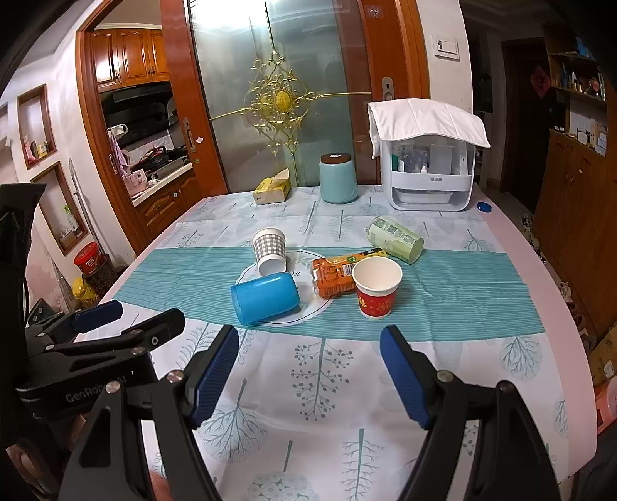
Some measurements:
How far away from the viewer does the spot at [460, 204] sit?

21.6in

How far away from the viewer does the spot at [460, 209] sit?

21.7in

How far away from the viewer does the spot at [369, 377] sit?

10.8in

How far away from the viewer does the spot at [341, 359] sit?

12.0in

